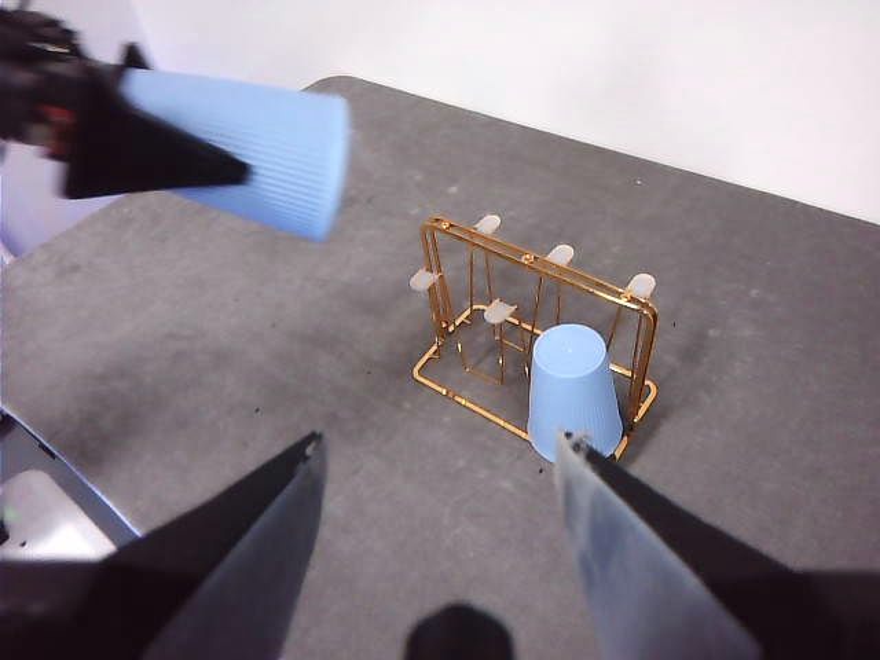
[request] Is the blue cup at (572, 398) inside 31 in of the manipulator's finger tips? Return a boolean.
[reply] True
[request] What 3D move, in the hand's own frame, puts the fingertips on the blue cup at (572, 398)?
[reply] Right: 3.7 in; down: 5.8 in; forward: 12.0 in
